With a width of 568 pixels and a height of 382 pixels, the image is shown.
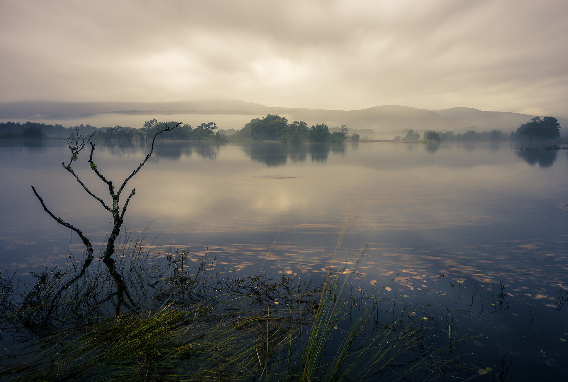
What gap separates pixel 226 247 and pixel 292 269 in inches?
111

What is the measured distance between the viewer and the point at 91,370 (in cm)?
382

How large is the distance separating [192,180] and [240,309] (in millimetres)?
21835

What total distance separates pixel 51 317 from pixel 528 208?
1944 centimetres

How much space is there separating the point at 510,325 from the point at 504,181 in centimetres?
2367

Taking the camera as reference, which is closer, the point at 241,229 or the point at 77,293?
the point at 77,293

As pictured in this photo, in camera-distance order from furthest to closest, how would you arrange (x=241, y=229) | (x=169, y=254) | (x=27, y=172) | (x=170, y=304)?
1. (x=27, y=172)
2. (x=241, y=229)
3. (x=169, y=254)
4. (x=170, y=304)

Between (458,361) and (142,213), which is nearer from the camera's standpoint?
(458,361)

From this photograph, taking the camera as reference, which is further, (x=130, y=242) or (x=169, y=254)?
(x=130, y=242)

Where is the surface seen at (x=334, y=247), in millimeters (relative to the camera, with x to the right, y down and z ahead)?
(1652, 1865, 9344)

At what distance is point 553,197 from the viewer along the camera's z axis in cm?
1714

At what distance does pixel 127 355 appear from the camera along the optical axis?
3855mm

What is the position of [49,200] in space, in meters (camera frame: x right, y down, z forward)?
(-14.23, 0.60, 17.34)

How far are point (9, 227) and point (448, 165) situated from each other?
41.2 metres

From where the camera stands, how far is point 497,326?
517 centimetres

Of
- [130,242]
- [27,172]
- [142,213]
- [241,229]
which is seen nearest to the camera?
[130,242]

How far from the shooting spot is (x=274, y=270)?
755 centimetres

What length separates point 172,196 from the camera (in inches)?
734

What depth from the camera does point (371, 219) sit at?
12773 millimetres

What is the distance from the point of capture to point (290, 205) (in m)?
15.7

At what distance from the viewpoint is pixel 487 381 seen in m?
4.04

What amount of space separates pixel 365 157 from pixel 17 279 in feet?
169

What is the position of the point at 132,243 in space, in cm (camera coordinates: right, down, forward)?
(-514, 177, 966)
